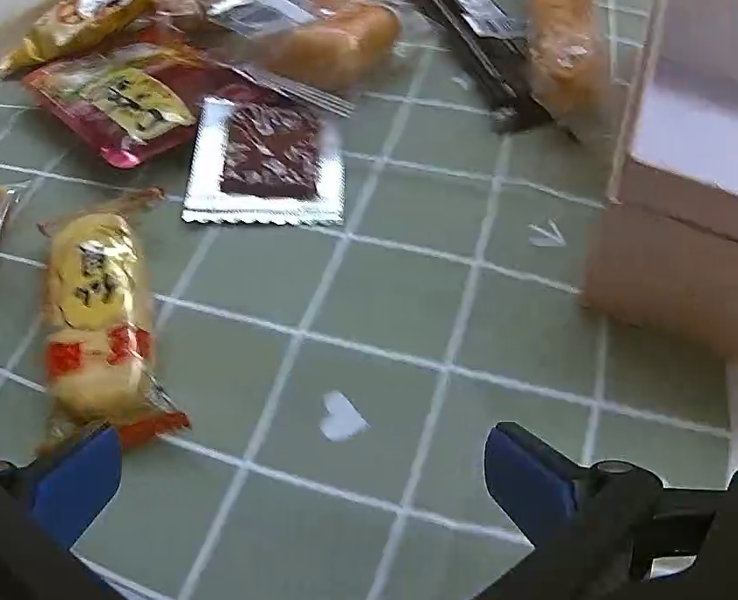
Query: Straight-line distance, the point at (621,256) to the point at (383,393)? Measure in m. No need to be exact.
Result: 0.09 meters.
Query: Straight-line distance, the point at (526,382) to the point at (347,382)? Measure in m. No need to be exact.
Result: 0.06 meters.
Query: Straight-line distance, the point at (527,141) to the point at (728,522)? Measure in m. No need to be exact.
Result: 0.23 meters.
